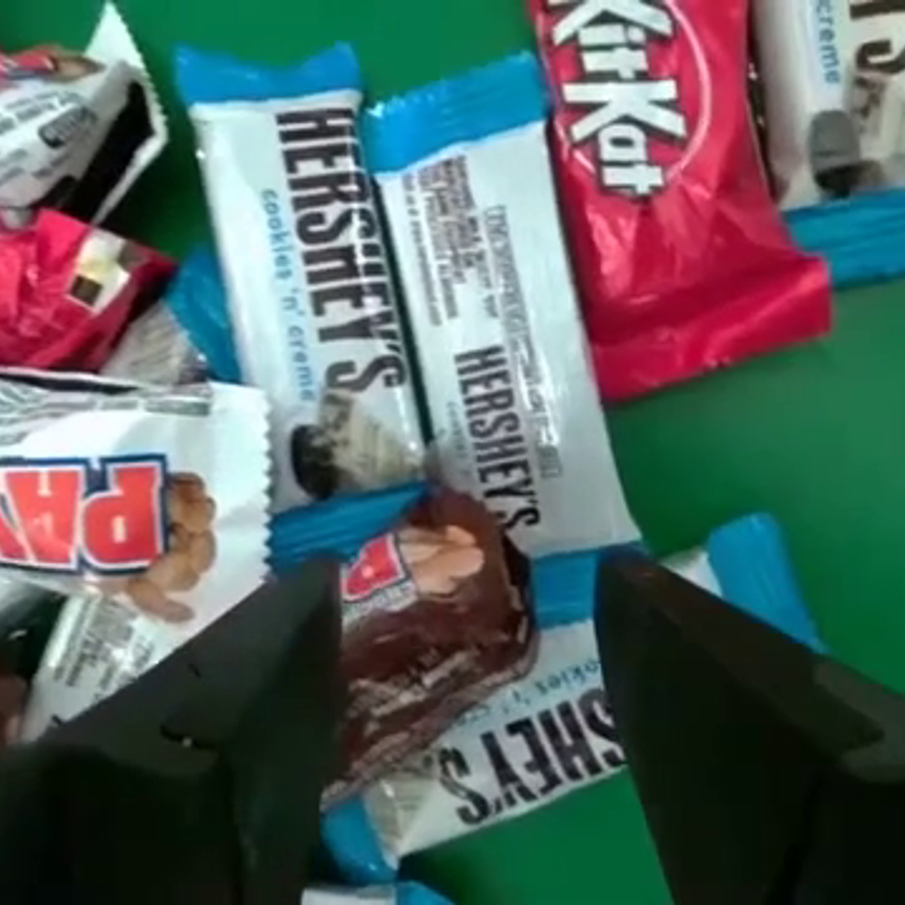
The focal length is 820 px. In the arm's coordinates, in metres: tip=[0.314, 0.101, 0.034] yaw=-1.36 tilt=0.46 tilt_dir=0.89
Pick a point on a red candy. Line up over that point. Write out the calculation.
Red candy: at (705, 290)
Spot straight below the gripper: (483, 584)
Offset right in the image ≈ 0.030 m
Offset up in the image ≈ 0.043 m
Image right, in the arm's axes = (cos(yaw), sin(yaw)) = (cos(-1.36), sin(-1.36)) = (0.209, -0.978)
Image up, in the arm's axes = (-sin(yaw), cos(yaw)) = (0.978, 0.209)
Move = offset right · image right + offset up · image up = 0.030 · (0.209, -0.978) + 0.043 · (0.978, 0.209) = (0.048, -0.020) m
New position = tip + move = (0.314, 0.101) + (0.048, -0.020) = (0.362, 0.081) m
Distance to move = √(0.048² + (-0.020)²) = 0.052 m
Lined up before the move (within 0.02 m)? 0.052 ≥ 0.02, so no
